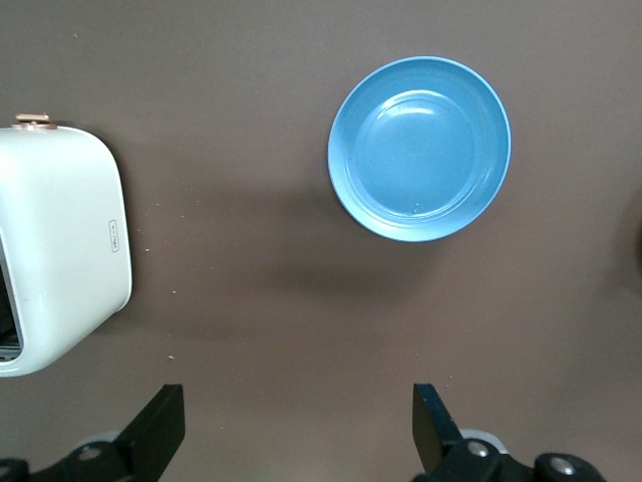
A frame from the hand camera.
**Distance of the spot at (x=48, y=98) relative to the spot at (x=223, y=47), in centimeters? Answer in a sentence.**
Measured point to point, the spot at (x=223, y=47) and the spot at (x=48, y=98) are 21.2 cm apart.

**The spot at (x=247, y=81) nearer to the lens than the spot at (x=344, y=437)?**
yep

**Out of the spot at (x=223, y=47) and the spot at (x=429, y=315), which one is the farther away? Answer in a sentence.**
Seen from the camera, of the spot at (x=223, y=47) and the spot at (x=429, y=315) the further one is the spot at (x=429, y=315).

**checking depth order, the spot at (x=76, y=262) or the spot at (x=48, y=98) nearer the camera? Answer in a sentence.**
For the spot at (x=76, y=262) versus the spot at (x=48, y=98), closer to the camera is the spot at (x=76, y=262).

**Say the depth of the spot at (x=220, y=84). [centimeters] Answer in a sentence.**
The spot at (x=220, y=84) is at a depth of 43.1 cm.

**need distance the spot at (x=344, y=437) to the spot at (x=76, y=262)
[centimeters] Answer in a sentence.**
Measured point to point, the spot at (x=344, y=437) and the spot at (x=76, y=262) are 43.2 cm apart.

